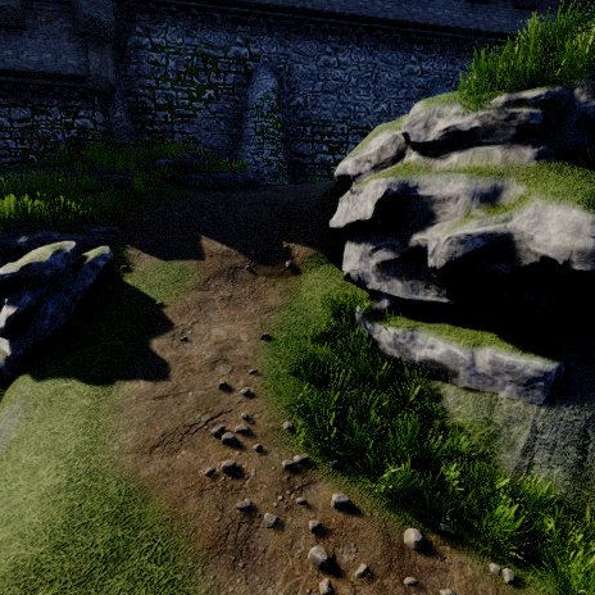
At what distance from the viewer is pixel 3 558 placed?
5.43 metres

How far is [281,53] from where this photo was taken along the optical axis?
23638mm

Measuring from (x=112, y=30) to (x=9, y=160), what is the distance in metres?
7.56

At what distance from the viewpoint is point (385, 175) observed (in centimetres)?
933

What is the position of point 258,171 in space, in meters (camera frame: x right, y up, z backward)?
(-2.06, 6.71, -23.01)

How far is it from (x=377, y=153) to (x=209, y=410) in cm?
722

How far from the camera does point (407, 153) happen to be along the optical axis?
9.80 m

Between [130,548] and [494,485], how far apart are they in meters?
5.92

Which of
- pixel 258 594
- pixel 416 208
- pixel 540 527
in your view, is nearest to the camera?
pixel 258 594

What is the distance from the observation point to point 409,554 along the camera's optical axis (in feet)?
19.4

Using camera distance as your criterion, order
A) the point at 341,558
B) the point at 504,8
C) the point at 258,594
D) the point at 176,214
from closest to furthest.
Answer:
the point at 258,594, the point at 341,558, the point at 176,214, the point at 504,8

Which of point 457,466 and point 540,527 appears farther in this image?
point 457,466

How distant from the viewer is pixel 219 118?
23815mm

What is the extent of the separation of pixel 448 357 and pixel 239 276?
7261 mm

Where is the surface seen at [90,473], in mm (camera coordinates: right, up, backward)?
(-3422, -2940, -6659)

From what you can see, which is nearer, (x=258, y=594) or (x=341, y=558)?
(x=258, y=594)

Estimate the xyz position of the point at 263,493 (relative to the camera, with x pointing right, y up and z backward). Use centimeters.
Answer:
(-56, -329, -661)

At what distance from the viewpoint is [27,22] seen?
18855 millimetres

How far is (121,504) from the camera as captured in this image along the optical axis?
618 cm

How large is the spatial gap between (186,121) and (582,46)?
20000mm

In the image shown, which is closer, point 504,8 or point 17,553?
point 17,553

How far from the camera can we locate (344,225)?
10.5m

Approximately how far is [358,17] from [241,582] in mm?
26410
